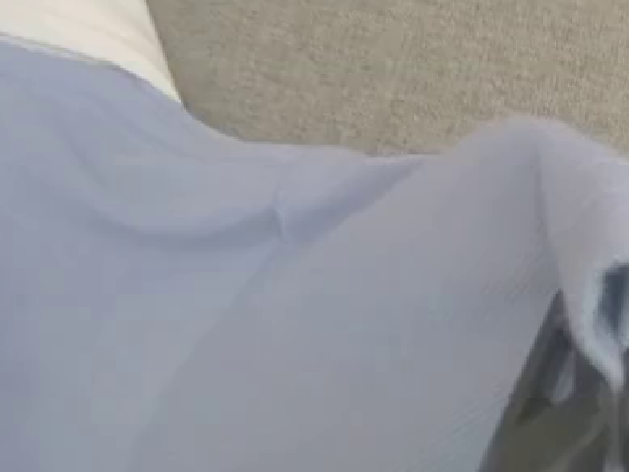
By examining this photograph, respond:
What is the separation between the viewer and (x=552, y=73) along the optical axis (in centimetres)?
20.2

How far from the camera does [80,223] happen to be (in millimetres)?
190

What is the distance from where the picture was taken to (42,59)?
212mm

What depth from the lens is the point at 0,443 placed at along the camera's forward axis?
7.08 inches

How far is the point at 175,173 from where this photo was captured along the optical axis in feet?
0.63

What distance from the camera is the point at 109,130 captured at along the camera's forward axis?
202 millimetres

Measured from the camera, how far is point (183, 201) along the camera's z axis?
0.19 meters

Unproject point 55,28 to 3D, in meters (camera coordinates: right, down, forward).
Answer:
(-0.058, -0.049, 0.215)

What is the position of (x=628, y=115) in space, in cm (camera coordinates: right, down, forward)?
(7.9, -3.1, 19.4)

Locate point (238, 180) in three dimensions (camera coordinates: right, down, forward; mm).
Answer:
(-15, -12, 184)

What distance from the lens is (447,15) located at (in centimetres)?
21.3

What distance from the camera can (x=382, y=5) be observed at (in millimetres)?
217
